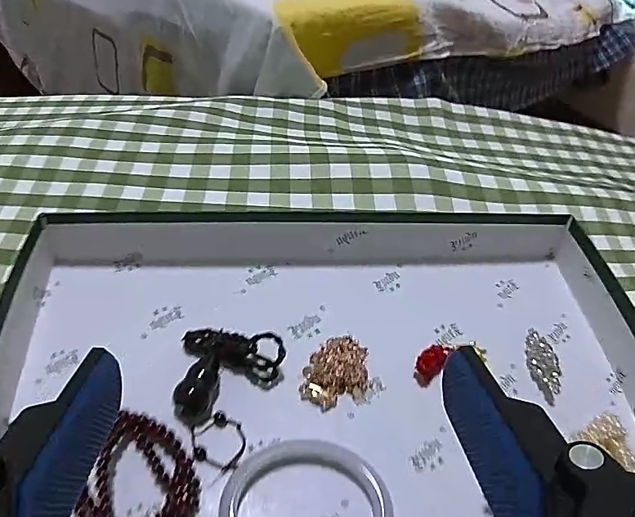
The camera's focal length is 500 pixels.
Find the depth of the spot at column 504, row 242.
0.310 meters
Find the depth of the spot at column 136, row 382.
0.225 meters
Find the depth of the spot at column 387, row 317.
0.274 meters
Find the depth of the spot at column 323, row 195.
0.349 meters
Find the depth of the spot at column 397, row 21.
0.555 meters
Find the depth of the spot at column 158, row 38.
0.602 meters
